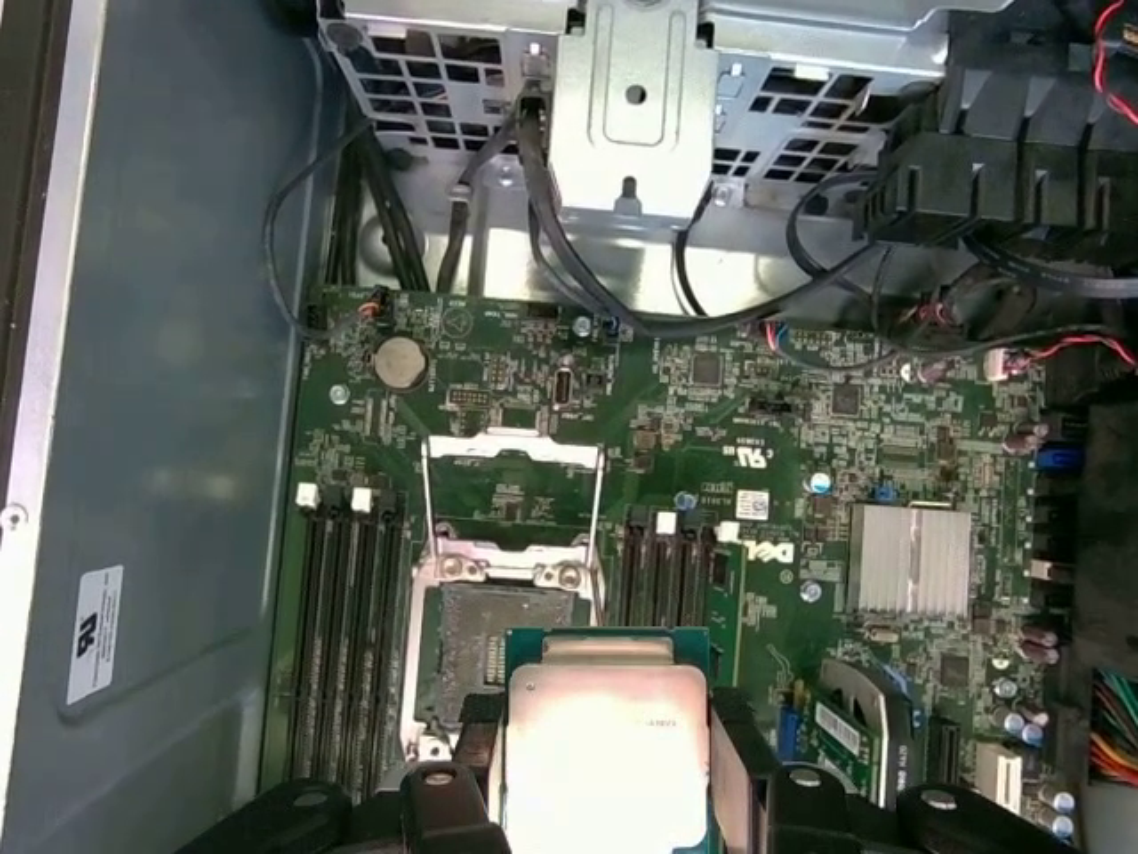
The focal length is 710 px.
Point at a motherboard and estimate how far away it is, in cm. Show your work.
Position in the image: (511, 463)
Opposite edges: (283, 541), (1028, 566)
Apparent size = √((1028 - 283)² + (566 - 541)²) = 745 px
Actual size ≈ 30.0 cm
Distance = focal length × actual size / apparent size = 710 × 30.0 / 745 = 28.6 cm
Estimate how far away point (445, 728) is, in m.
0.273
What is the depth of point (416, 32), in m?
0.216
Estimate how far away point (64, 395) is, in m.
0.145
